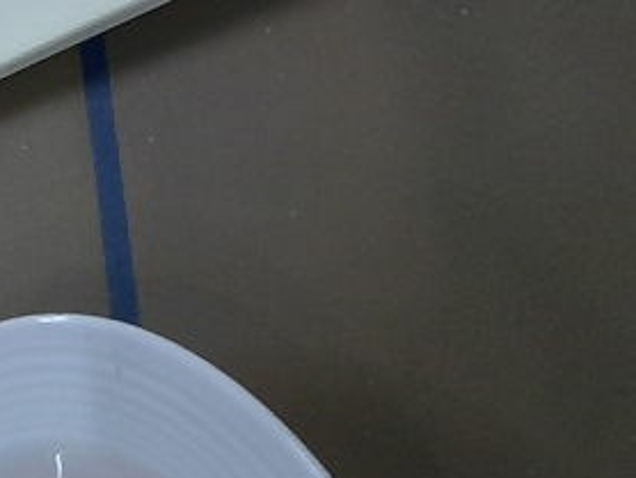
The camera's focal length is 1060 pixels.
From this vantage point, how far off is pixel <181, 229>, in millimetres? No need to be exact.
=> around 275 mm
Is pixel <35, 133> more remote from the camera than pixel <321, 204>? Return a boolean.
=> true
Out of pixel <202, 99> and pixel <634, 83>, which one is the farther away?
=> pixel <202, 99>
Estimate the distance between the camera and pixel <513, 108>. Answer in millimetres. No need to be exact.
=> around 227 mm
